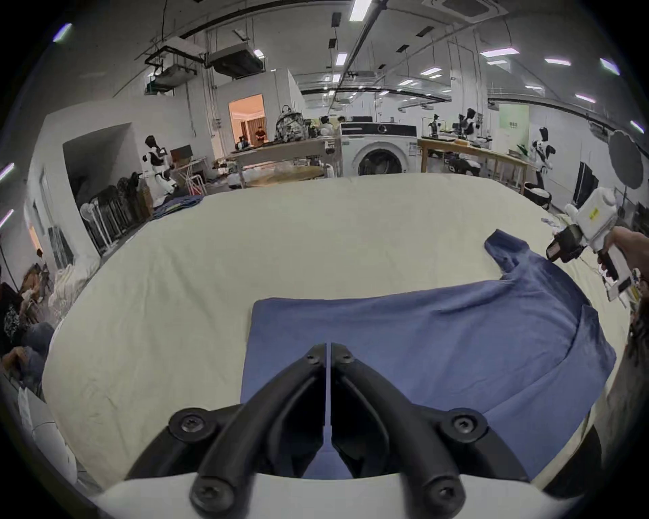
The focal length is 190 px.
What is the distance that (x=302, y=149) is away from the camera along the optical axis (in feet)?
4.25

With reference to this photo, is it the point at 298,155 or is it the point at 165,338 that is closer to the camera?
the point at 165,338

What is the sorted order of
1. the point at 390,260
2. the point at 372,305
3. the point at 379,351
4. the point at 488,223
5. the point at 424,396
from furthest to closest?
1. the point at 488,223
2. the point at 390,260
3. the point at 372,305
4. the point at 379,351
5. the point at 424,396

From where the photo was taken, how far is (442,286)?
26.7 centimetres

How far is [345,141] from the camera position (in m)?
1.17

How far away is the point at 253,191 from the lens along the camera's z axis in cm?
77.8

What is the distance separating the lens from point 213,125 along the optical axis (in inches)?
164.23

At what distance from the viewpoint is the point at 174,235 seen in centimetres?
49.7

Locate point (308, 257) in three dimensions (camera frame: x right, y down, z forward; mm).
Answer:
(-29, -4, 351)

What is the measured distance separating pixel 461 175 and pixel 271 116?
5878mm

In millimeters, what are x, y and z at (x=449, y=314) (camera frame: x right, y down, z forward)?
(174, 75, 226)

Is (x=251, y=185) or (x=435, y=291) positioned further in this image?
(x=251, y=185)

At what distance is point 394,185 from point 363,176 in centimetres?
19.7

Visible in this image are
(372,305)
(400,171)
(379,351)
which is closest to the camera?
(379,351)

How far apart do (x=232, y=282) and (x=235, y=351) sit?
0.14m

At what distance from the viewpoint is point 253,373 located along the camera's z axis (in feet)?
0.61

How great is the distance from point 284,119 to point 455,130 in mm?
4996

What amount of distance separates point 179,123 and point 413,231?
6439 millimetres

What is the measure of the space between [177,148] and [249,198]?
5488mm

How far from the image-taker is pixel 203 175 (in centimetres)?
446.4

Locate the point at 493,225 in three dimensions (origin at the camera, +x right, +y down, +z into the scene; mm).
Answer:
(477, -98, 404)

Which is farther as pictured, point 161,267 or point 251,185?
point 251,185

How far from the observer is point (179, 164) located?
3.51m
